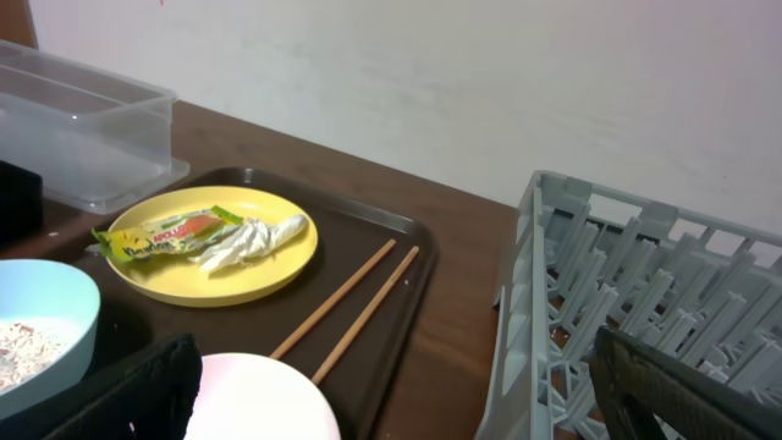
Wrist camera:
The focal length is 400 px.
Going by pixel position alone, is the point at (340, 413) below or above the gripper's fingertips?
below
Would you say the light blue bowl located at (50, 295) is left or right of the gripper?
left
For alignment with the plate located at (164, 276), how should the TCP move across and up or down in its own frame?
left by 19.1 centimetres; down by 11.3 centimetres
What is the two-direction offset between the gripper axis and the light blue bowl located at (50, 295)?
left by 24.4 centimetres; down by 9.7 centimetres
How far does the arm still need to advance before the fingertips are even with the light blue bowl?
approx. 16.1 centimetres
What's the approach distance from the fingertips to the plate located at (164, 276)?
approx. 21.1 centimetres
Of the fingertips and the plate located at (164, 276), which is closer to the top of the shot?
the plate located at (164, 276)
